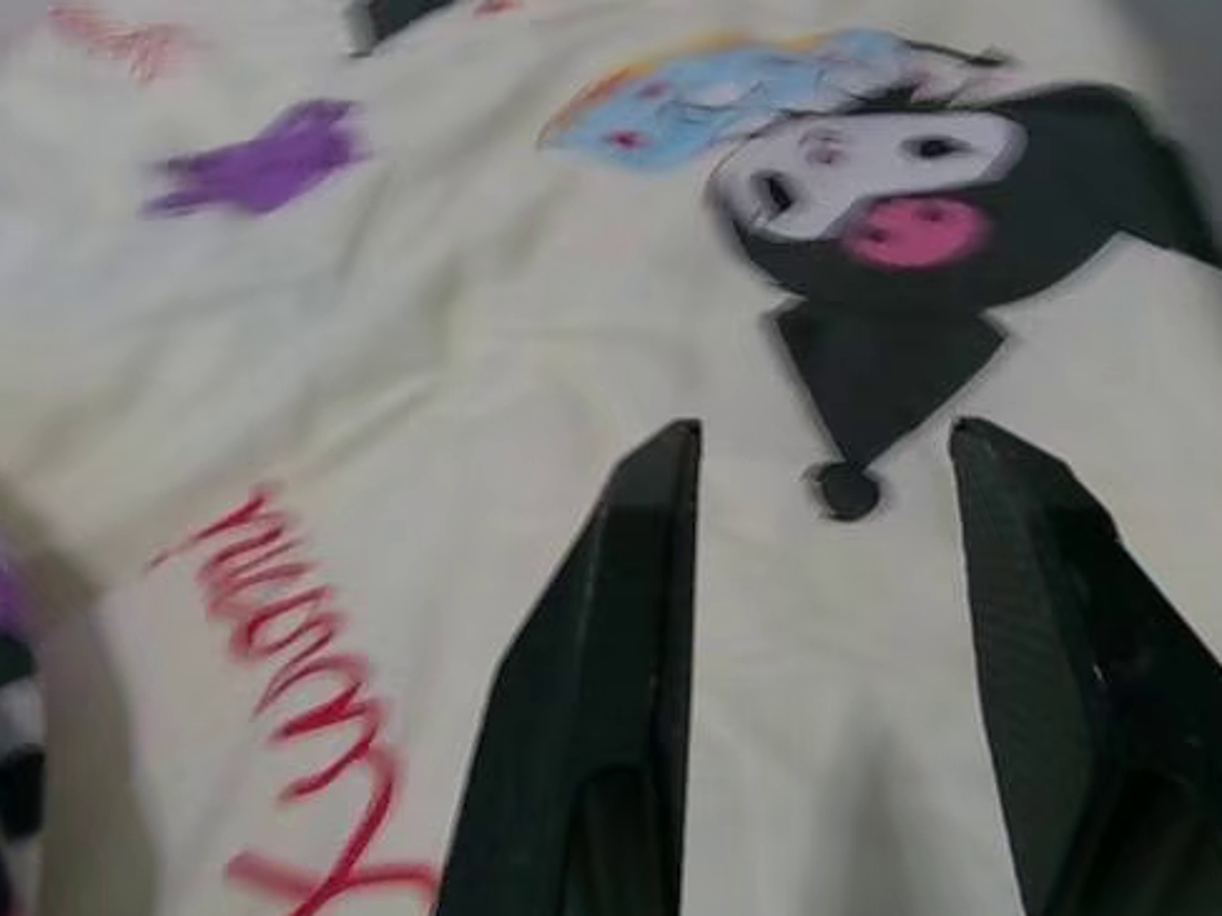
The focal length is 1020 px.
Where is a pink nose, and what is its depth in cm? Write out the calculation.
Position in the image: (907, 234)
Opposite edges: (846, 234), (984, 234)
Apparent size = 984 − 846 = 138 px
Actual size ≈ 4.3 cm
Distance from the camera = focal length × actual size ÷ apparent size = 1020 × 4.3 ÷ 138 = 31.8 cm
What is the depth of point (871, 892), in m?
0.173
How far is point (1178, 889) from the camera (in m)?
0.067
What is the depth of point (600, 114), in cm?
43.4
